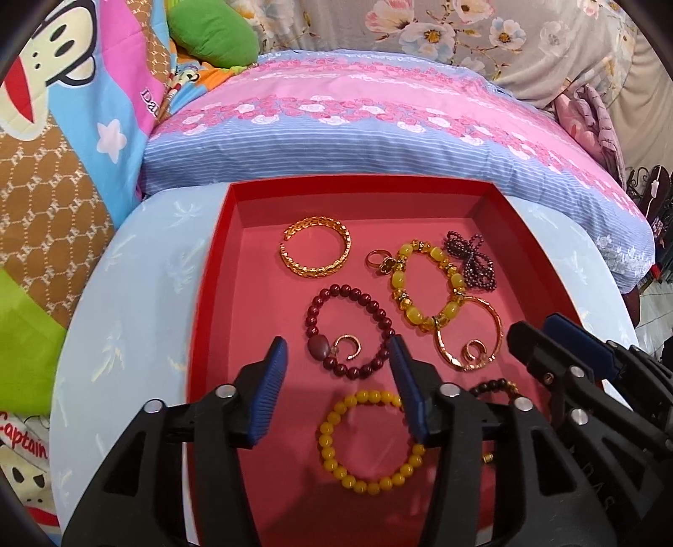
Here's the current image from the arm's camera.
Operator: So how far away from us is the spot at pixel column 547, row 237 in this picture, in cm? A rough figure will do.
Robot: The camera is 24 centimeters from the spot at pixel column 547, row 237.
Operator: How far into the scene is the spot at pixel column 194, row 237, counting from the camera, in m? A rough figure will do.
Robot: 0.22 meters.
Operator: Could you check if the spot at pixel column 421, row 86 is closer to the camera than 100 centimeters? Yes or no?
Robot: yes
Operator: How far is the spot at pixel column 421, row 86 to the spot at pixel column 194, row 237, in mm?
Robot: 605 millimeters or so.
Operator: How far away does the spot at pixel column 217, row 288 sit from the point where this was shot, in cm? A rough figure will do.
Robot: The depth is 15 centimeters.
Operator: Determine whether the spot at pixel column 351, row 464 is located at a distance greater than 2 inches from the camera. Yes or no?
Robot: yes
